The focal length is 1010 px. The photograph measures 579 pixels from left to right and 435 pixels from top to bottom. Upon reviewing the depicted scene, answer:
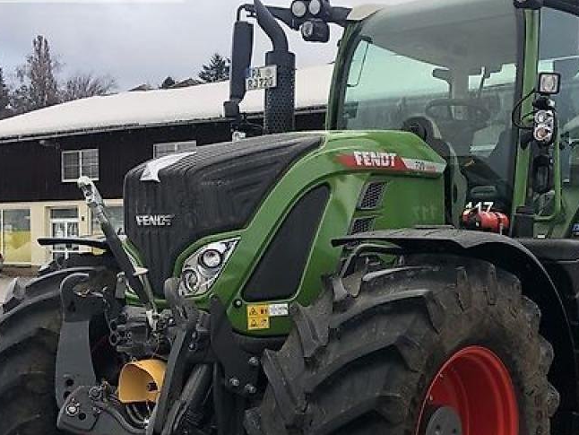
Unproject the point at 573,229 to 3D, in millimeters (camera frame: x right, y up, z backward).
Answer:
(1414, -55, -4980)

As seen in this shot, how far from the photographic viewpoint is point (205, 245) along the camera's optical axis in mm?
4015

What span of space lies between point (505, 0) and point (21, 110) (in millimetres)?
73451

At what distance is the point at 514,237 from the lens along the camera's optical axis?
4640mm

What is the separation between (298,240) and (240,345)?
1.52 ft

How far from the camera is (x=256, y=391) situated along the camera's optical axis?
12.6ft

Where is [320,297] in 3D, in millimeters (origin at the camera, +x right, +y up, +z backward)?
(108, -279, -3543)

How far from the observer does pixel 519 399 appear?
12.6 feet

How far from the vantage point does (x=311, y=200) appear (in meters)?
3.98

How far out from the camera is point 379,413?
3203 millimetres

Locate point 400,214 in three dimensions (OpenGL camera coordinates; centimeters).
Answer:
(47, 1, -430)

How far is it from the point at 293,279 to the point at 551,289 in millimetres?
1121

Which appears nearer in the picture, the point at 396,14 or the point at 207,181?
the point at 207,181

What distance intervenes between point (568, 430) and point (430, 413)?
106cm

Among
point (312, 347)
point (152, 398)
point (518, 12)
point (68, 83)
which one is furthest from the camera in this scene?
point (68, 83)

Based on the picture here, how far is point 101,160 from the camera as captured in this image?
102 ft

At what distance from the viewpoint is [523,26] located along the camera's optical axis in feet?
15.7

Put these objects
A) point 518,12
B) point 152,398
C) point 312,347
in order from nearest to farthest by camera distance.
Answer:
point 312,347, point 152,398, point 518,12

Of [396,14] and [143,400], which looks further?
[396,14]

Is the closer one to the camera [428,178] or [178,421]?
[178,421]

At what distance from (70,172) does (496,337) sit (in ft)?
98.4

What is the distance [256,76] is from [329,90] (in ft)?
1.47

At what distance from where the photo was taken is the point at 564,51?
5048 millimetres
